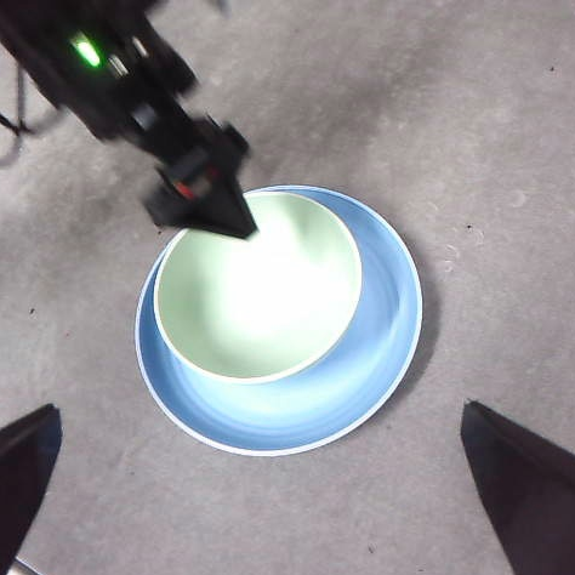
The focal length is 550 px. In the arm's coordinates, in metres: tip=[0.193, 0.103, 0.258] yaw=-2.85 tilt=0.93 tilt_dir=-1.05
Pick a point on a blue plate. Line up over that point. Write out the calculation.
Blue plate: pixel (303, 411)
Going straight down, the gripper lands at: (373, 540)
Error right in the picture ≈ -0.037 m
Error up in the picture ≈ 0.076 m
Picture right, in the arm's axes = (cos(yaw), sin(yaw)) = (cos(-2.85), sin(-2.85)) = (-0.958, -0.287)
Picture up, in the arm's axes = (-sin(yaw), cos(yaw)) = (0.287, -0.958)
Move = error right · picture right + error up · picture up = -0.037 · (-0.958, -0.287) + 0.076 · (0.287, -0.958) = (0.057, -0.062) m
New position = tip + move = (0.193, 0.103) + (0.057, -0.062) = (0.250, 0.041) m
Length of the move = √(0.057² + (-0.062)²) = 0.084 m
Lined up before the move (within 0.02 m)? 0.084 ≥ 0.02, so no
